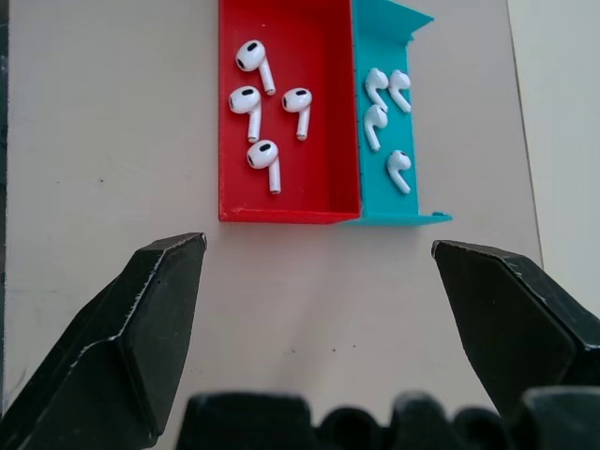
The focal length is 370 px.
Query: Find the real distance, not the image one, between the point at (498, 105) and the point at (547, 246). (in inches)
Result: 5.2
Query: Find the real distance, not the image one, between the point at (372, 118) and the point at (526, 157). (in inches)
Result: 7.2
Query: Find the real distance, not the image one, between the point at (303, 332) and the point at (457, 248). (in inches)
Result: 5.6
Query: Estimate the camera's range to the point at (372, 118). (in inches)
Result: 9.8
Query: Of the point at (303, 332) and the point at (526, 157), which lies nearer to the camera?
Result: point at (303, 332)
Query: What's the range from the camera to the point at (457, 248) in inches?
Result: 3.5
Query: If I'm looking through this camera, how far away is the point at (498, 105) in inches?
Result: 13.0
